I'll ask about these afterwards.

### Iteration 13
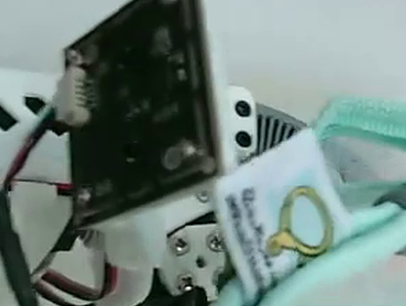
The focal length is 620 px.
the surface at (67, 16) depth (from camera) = 41.4 cm
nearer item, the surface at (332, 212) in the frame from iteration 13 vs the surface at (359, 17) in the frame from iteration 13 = The surface at (332, 212) in the frame from iteration 13

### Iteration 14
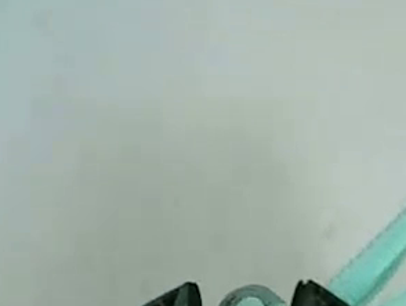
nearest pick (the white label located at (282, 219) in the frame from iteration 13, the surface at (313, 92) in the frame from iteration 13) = The white label located at (282, 219) in the frame from iteration 13
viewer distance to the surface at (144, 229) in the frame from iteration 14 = 37.7 cm
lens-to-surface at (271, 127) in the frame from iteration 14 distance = 37.5 cm
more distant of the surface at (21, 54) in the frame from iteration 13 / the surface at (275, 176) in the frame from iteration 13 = The surface at (21, 54) in the frame from iteration 13
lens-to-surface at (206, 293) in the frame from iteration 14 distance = 35.1 cm
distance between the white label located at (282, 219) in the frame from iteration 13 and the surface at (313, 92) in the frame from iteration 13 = 29.4 cm
